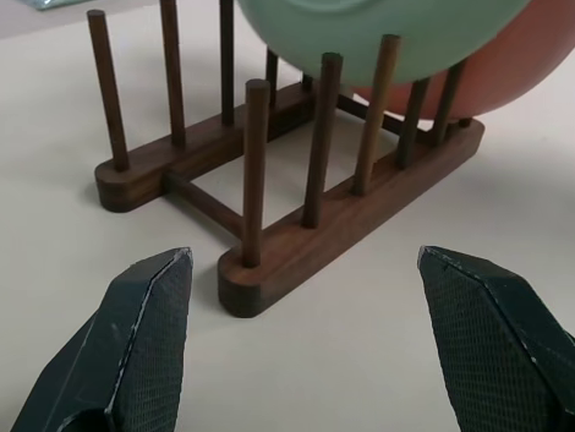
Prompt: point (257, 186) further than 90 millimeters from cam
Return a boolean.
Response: True

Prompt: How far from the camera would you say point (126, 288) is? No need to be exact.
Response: 75 millimeters

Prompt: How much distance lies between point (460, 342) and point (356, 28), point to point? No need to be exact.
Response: 165 millimeters

